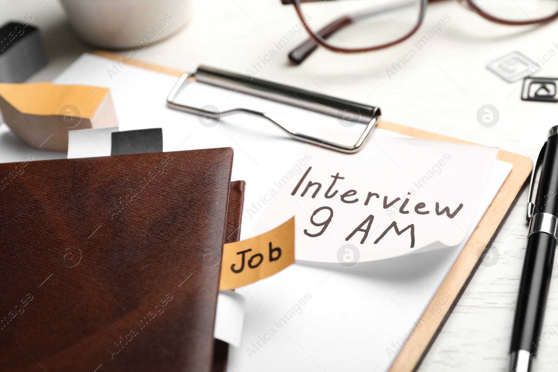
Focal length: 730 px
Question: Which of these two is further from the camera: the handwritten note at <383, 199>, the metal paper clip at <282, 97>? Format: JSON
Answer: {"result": "metal paper clip"}

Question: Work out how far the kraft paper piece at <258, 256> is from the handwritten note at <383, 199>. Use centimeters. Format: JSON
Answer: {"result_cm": 6.4}

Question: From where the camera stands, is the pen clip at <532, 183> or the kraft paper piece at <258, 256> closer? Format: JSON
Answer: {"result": "kraft paper piece"}

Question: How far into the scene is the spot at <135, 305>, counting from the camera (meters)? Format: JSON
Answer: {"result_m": 0.241}

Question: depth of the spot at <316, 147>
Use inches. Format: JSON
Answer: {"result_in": 12.6}

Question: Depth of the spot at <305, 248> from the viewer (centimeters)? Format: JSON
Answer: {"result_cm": 27.9}

